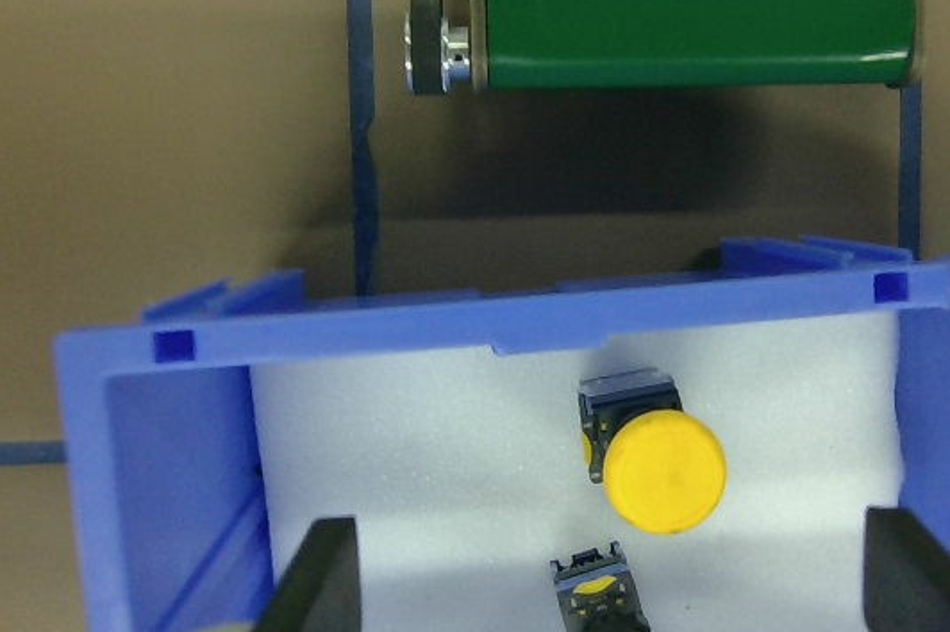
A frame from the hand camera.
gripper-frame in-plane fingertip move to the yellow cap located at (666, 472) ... right: 26 millimeters, down: 29 millimeters
